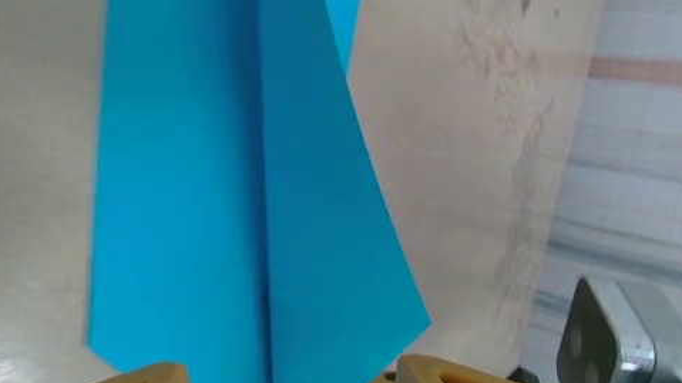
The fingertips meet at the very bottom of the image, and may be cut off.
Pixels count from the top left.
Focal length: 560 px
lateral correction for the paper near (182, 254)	left
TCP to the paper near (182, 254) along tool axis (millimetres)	57
